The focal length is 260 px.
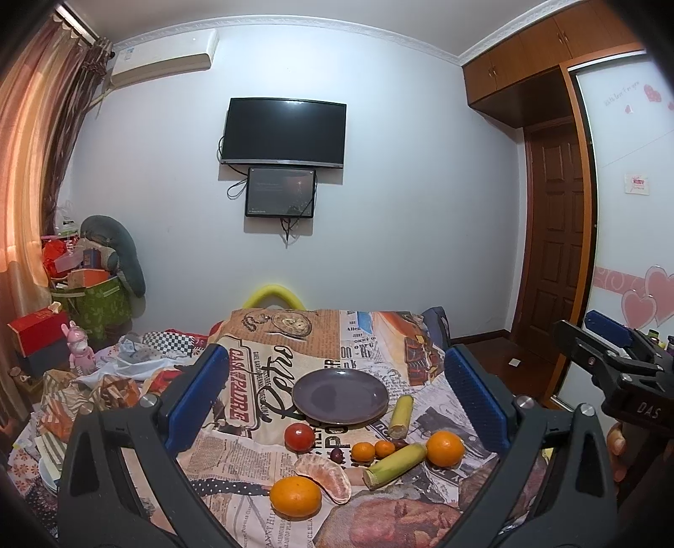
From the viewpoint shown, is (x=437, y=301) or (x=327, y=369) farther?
(x=437, y=301)

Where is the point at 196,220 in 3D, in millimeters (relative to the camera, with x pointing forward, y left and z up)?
(1371, 843, 309)

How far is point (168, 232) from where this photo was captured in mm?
1335

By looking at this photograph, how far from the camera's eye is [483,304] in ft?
6.497

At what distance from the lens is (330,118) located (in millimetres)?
1377

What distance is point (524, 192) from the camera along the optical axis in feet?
6.014

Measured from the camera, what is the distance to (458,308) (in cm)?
191.8

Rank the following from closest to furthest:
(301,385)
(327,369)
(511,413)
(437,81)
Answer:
(511,413)
(301,385)
(327,369)
(437,81)

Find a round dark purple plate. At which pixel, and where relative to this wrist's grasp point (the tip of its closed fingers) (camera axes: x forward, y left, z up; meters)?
(340,396), offset (0.357, -0.007, -0.221)

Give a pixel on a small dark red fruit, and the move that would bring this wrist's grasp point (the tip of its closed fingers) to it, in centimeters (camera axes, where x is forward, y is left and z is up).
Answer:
(335, 455), offset (19.2, 0.2, -24.3)

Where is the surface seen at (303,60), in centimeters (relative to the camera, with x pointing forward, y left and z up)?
(131.5, 23.3, 142.7)

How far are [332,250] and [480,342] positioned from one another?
156.8 centimetres

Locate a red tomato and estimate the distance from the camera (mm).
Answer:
[299,436], 339 mm

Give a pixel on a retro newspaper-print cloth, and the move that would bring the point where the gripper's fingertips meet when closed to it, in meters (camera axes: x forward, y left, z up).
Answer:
[269, 451], offset (0.198, 0.107, -0.251)

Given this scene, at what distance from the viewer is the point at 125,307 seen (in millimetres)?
1223

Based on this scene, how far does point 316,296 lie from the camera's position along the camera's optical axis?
5.328 ft

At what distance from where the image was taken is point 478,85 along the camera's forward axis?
142.7cm

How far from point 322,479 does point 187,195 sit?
156.8 centimetres

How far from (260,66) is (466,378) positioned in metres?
1.914

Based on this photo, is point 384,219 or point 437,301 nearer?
point 384,219

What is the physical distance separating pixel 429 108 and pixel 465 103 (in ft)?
1.391
